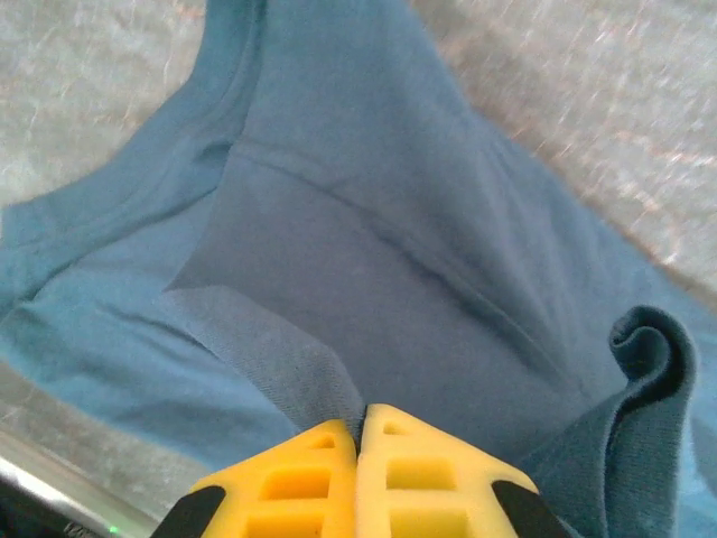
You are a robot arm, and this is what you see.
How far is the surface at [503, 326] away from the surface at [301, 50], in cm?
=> 16.3 centimetres
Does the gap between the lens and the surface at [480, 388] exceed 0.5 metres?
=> no
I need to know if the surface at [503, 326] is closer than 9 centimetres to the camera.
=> no
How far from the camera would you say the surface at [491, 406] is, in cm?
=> 21.7 centimetres
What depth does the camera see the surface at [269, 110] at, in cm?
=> 20.7 centimetres
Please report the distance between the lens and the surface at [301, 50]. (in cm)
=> 20.3 centimetres
